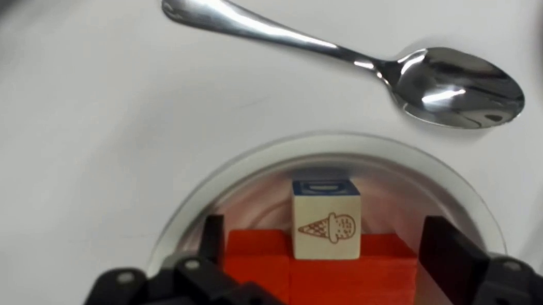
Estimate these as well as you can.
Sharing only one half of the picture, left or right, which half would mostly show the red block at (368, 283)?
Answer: right
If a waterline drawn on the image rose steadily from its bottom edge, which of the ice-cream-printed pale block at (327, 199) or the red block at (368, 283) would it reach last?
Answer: the ice-cream-printed pale block
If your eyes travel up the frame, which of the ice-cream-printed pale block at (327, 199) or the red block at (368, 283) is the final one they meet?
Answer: the ice-cream-printed pale block
